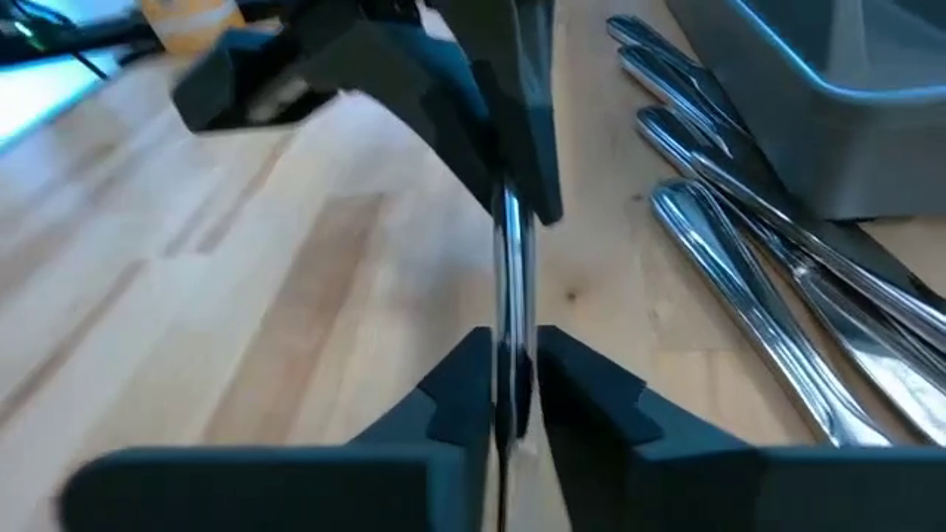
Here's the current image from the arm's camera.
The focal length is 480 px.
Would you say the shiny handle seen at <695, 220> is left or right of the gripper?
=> Easy: right.
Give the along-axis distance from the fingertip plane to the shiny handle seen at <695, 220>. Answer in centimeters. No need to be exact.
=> That'd be 6 cm.
